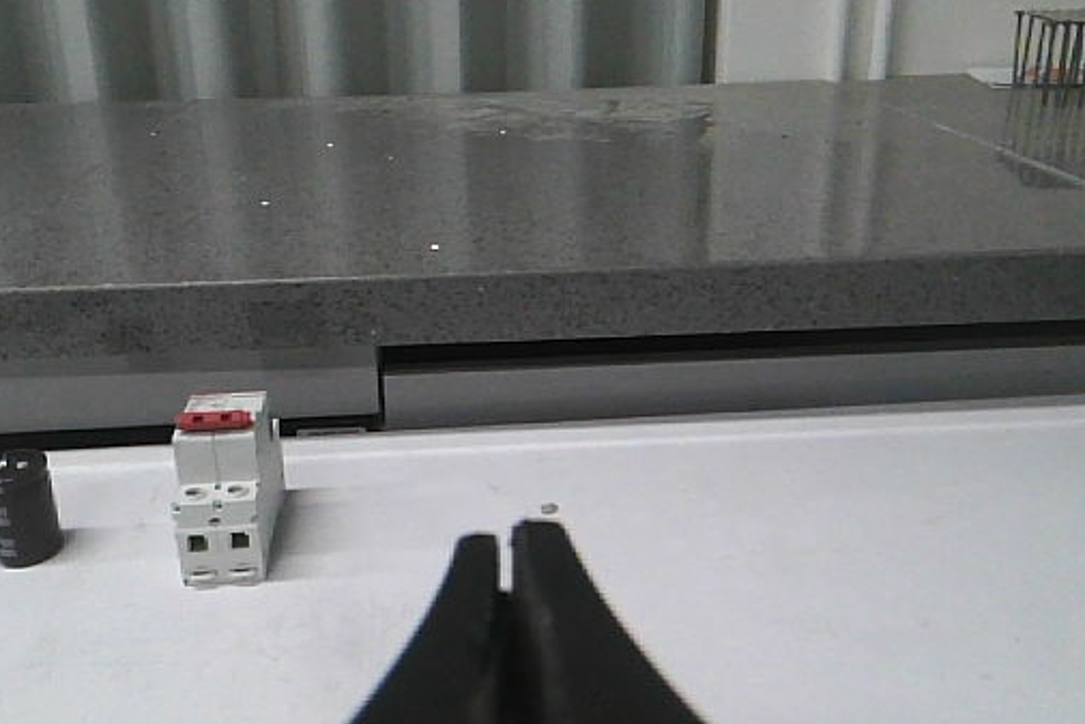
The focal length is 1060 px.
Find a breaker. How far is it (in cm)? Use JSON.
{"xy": [228, 454], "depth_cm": 45.7}
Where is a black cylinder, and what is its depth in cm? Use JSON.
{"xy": [18, 508], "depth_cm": 46.8}
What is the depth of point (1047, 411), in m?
0.60
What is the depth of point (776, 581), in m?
0.46
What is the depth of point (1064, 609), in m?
0.44
